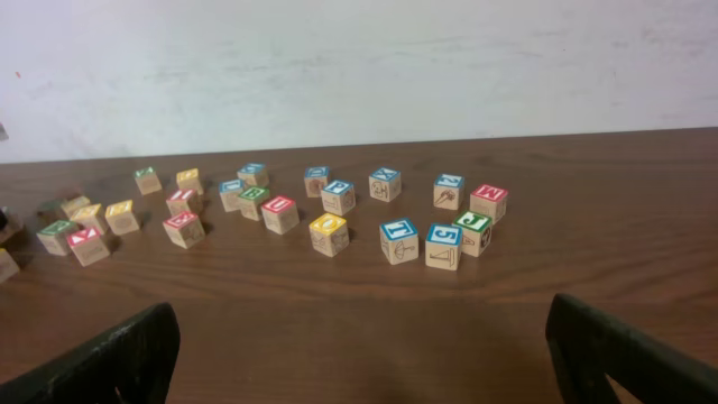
1. How far into the scene is pixel 106,248, counting from the camera in inches? Answer in a sentence.
I'd estimate 16.4 inches.
2. If I drew a straight line from pixel 251,273 to pixel 314,120, how long would it be in inches? Tell me briefly.
About 12.8 inches, straight-line.
3. Could you work out the distance between pixel 236,246 and pixel 74,377 in inches? Tell me briefly.
Roughly 14.2 inches in a straight line.
